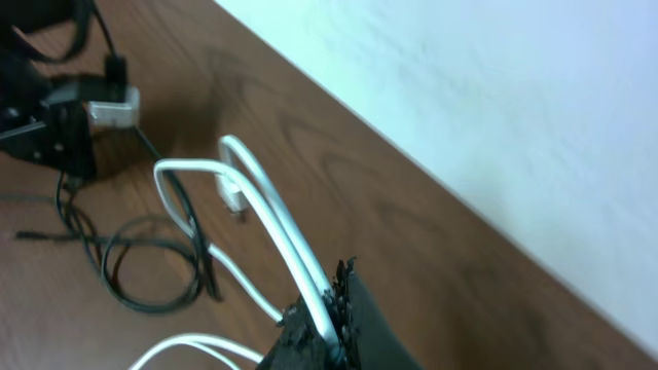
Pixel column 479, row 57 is nineteen centimetres above the tabletop.
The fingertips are twenty-eight centimetres off the tabletop.
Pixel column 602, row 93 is twenty-two centimetres above the tabletop.
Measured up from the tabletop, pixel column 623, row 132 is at twenty centimetres.
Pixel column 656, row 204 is sixteen centimetres above the tabletop.
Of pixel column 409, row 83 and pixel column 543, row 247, pixel column 543, row 247 is lower.
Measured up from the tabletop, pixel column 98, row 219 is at zero centimetres.
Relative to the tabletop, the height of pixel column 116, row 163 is zero centimetres.
